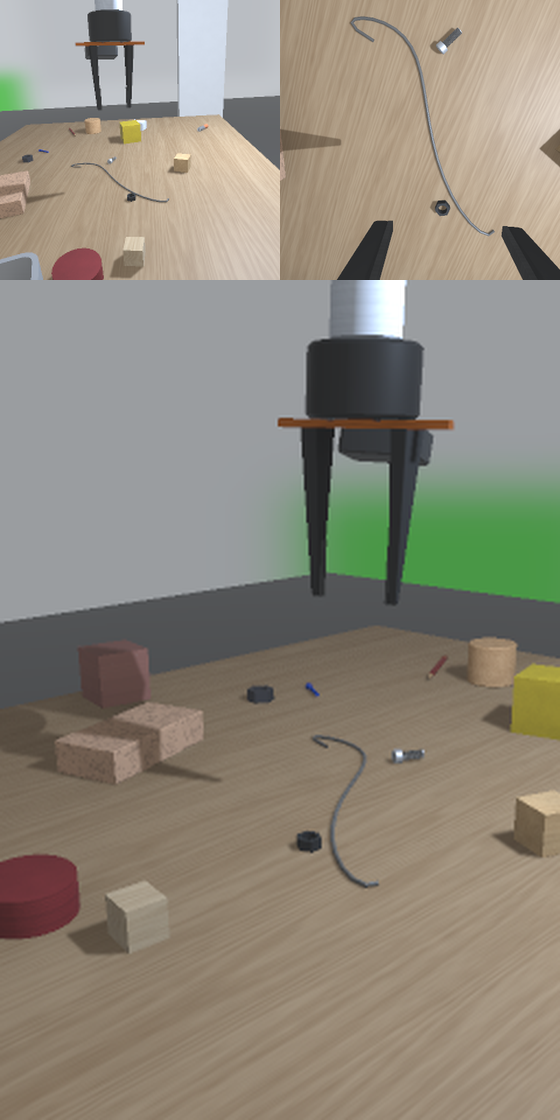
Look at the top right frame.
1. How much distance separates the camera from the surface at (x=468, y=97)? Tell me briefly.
About 9.8 in from the camera.
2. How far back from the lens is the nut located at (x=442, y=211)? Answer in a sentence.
It's about 10.9 in away.
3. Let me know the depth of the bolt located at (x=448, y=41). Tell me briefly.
9.1 in, roughly.
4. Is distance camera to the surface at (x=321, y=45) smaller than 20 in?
yes
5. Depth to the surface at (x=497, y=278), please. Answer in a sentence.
It's roughly 11.6 in from the lens.
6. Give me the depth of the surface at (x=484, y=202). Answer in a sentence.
Its depth is about 10.8 in.
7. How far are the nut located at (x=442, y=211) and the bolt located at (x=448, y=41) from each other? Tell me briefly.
Roughly 7.6 in in a straight line.
